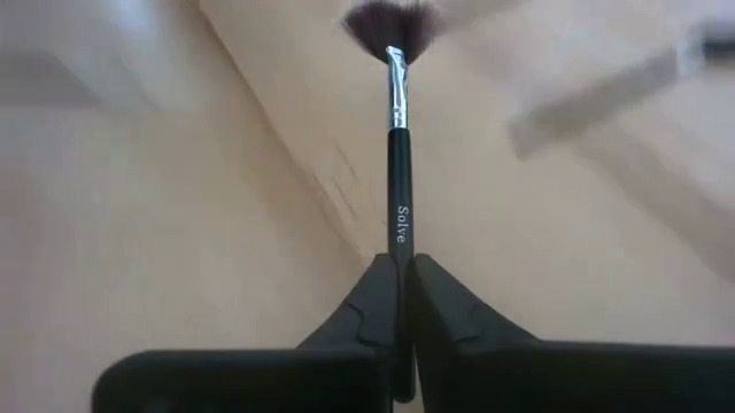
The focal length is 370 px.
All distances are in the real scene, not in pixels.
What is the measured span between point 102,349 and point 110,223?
5.9 cm

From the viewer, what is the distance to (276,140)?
191 millimetres

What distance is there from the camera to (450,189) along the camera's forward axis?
16.6 centimetres

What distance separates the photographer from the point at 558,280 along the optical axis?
0.139 meters

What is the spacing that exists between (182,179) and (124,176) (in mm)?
32

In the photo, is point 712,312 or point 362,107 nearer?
point 712,312

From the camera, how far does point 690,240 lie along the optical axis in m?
0.144

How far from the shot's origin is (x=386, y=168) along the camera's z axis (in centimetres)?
17.5

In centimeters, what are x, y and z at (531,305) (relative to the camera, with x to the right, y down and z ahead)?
(6.1, 3.5, 13.5)

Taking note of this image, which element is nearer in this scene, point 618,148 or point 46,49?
point 618,148

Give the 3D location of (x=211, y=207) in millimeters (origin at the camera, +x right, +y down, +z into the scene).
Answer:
(-70, -1, 171)

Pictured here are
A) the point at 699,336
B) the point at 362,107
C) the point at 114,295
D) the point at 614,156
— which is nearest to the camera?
the point at 699,336

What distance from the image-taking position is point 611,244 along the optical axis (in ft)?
0.478

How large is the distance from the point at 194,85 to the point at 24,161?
97mm

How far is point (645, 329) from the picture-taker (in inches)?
5.00

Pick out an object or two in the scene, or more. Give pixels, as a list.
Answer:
- fan brush [395,172]

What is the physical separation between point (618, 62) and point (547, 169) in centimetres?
9.5

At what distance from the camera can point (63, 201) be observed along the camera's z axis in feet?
0.588
